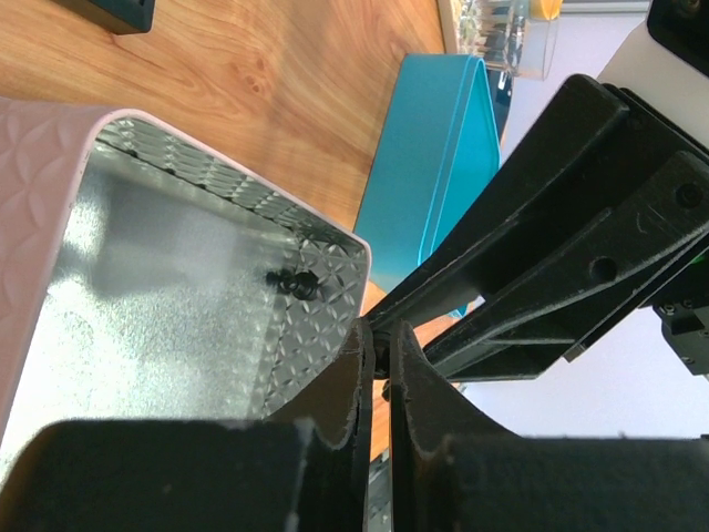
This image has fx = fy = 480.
The distance between the camera and pixel <343, 427> comes out to 71 mm.
The distance between the camera and pixel <417, 380> comes out to 94 mm.
The distance between the camera and pixel <26, 106> comes out to 120 mm.
